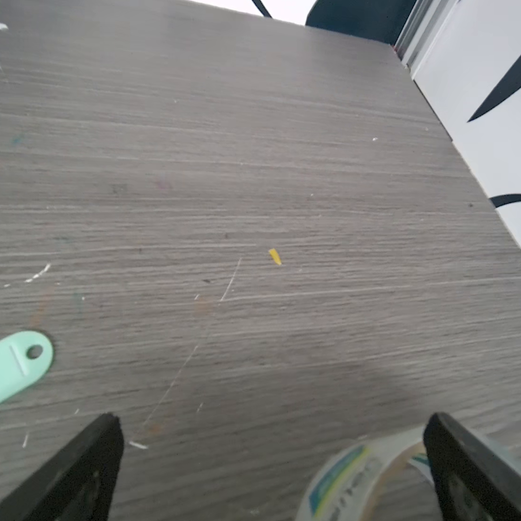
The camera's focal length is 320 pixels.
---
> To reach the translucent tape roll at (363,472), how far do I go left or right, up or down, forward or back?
right 2.9 cm; down 1.9 cm; back 0.1 cm
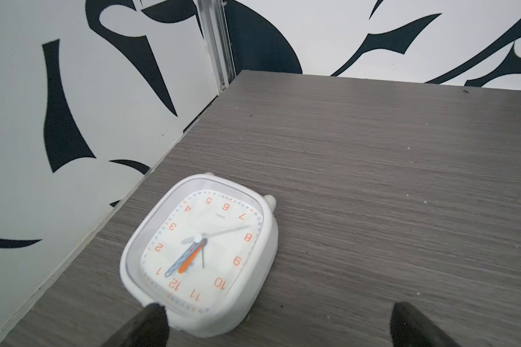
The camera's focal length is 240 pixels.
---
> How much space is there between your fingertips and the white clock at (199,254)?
8.3 cm
